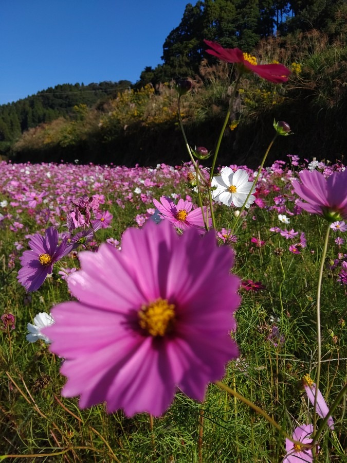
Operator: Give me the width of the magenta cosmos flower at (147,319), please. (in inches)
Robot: 3.1
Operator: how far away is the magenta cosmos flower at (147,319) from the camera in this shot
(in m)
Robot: 0.163
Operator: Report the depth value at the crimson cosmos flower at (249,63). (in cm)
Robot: 26.6
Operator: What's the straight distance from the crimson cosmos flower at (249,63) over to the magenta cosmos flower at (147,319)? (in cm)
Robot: 20.9
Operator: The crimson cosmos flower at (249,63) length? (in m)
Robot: 0.065
